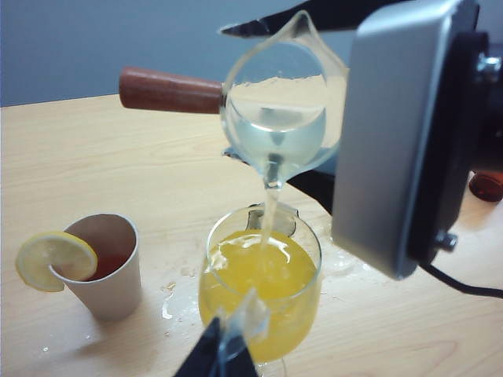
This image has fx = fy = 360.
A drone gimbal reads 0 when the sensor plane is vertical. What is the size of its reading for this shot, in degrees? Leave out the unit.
45

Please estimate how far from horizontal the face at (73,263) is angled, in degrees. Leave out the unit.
81

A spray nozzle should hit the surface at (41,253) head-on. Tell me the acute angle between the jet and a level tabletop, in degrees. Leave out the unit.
35

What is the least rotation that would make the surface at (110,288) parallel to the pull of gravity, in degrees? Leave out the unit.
8

